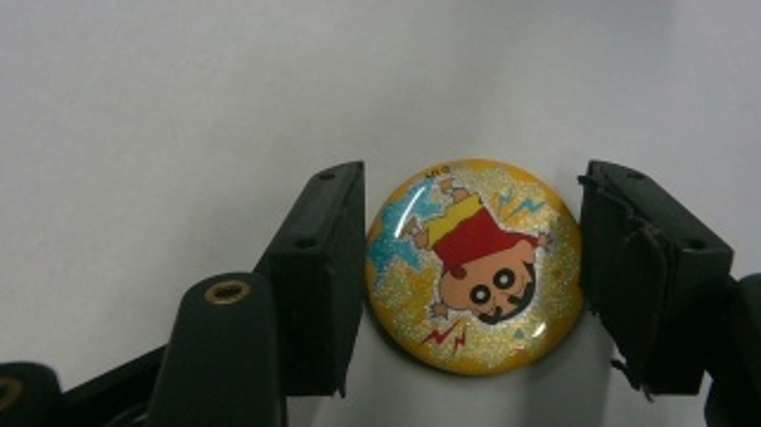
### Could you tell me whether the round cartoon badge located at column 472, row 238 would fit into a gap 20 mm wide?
No.

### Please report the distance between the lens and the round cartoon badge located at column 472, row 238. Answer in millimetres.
Roughly 92 mm.

